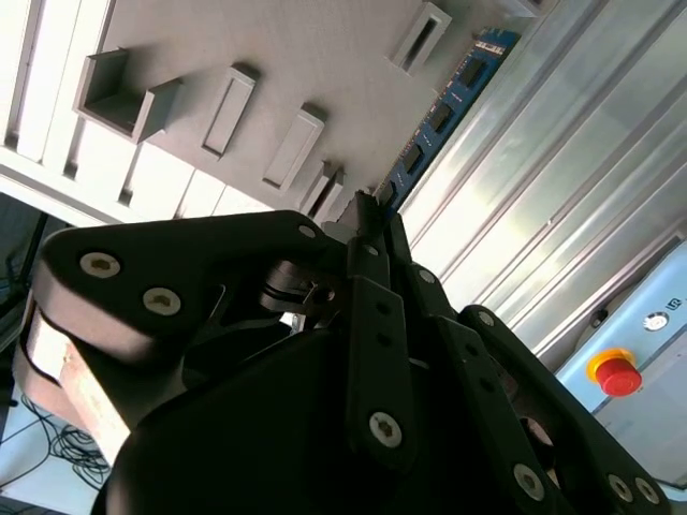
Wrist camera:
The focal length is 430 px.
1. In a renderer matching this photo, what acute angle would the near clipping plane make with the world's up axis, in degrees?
59°
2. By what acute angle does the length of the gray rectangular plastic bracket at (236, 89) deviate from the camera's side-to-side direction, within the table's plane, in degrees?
59°
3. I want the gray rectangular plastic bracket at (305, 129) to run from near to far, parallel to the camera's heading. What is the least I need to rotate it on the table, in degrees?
32°
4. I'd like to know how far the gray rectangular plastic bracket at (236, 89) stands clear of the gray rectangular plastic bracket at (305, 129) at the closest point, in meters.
0.028 m
